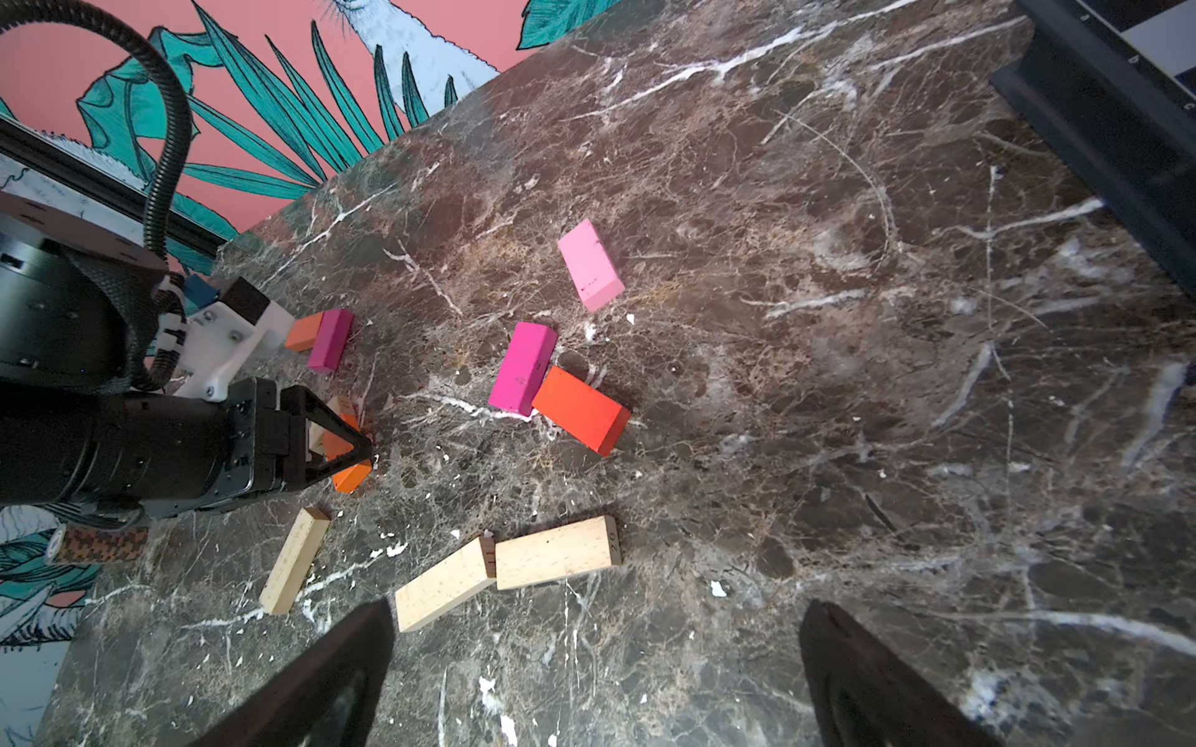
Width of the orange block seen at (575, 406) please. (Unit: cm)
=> My estimate is 2.9 cm.
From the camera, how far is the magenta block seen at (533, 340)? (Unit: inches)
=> Approximately 11.5 in.
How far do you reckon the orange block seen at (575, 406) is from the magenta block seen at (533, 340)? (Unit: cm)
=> ~6.1 cm
